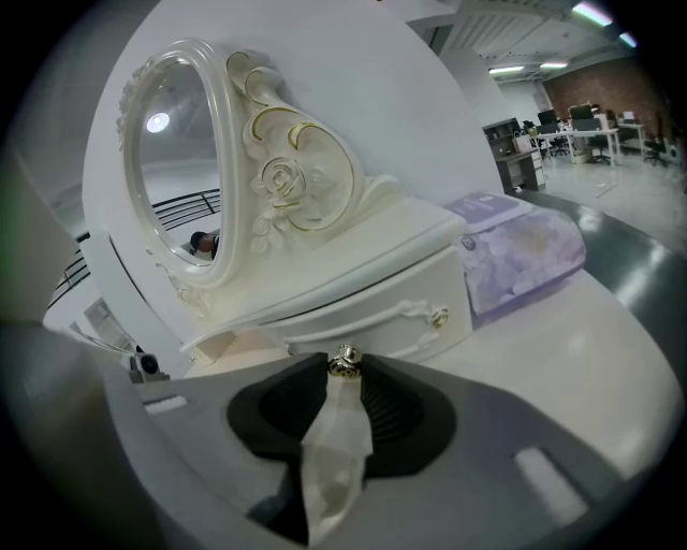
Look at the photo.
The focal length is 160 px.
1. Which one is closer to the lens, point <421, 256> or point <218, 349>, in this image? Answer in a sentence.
Of point <421, 256> and point <218, 349>, the camera is closer to point <421, 256>.
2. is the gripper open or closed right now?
it looks closed around a small ornate knob.
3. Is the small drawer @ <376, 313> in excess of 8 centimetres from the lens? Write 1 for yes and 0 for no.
1
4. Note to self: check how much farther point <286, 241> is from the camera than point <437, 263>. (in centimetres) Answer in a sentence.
The depth of point <286, 241> exceeds that of point <437, 263> by 14.6 centimetres.
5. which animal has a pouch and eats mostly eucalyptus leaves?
the koala
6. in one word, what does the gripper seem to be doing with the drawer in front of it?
opening
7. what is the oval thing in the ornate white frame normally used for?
it's a mirror, used for looking at your reflection.
